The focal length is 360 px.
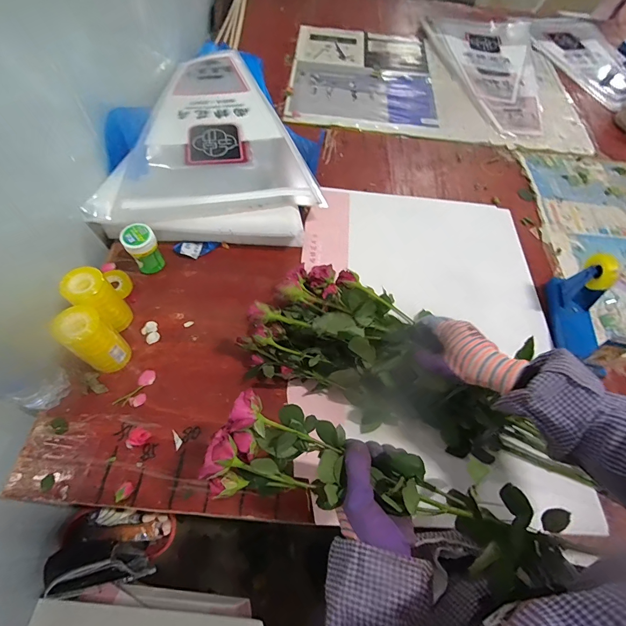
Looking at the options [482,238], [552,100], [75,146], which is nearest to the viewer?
[75,146]

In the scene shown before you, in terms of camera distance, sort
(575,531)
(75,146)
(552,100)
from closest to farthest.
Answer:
(575,531)
(75,146)
(552,100)

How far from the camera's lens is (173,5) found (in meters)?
0.891

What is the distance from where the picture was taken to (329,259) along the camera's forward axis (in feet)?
2.419

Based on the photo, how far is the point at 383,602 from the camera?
0.992 feet

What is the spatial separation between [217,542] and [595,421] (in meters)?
1.137

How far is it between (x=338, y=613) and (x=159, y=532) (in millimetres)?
599

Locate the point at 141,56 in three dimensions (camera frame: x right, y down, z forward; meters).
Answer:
(-0.400, -0.599, 0.832)

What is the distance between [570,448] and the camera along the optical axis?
377 mm

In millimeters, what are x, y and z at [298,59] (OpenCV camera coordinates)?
(-45, -795, 1116)

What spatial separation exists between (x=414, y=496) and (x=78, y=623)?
2.243 feet

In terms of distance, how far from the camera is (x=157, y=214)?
0.687 metres

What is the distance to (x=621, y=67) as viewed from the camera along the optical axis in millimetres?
1241

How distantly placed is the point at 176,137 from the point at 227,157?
0.124 m

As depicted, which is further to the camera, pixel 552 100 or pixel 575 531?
pixel 552 100

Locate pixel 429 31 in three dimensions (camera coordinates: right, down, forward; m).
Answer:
(0.414, -0.996, 1.259)

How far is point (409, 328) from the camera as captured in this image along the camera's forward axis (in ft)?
1.640

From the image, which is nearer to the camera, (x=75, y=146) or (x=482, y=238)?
(x=75, y=146)

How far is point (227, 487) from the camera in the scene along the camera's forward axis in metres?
0.343

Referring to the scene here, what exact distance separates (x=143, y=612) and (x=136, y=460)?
35.6 centimetres

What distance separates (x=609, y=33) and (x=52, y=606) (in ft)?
7.961

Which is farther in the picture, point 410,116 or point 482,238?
point 410,116

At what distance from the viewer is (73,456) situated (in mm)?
518
